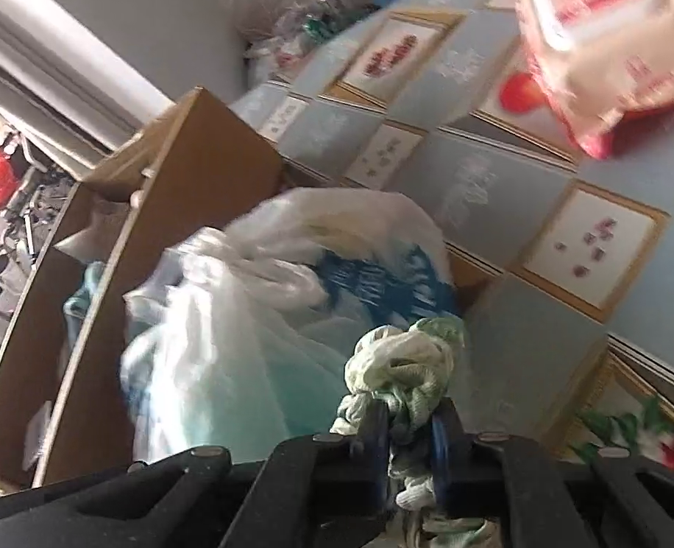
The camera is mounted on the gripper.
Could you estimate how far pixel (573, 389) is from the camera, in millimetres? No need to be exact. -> 233 millimeters
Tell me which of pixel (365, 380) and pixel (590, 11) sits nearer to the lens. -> pixel (365, 380)
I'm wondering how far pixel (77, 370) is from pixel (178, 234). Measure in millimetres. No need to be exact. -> 138 millimeters
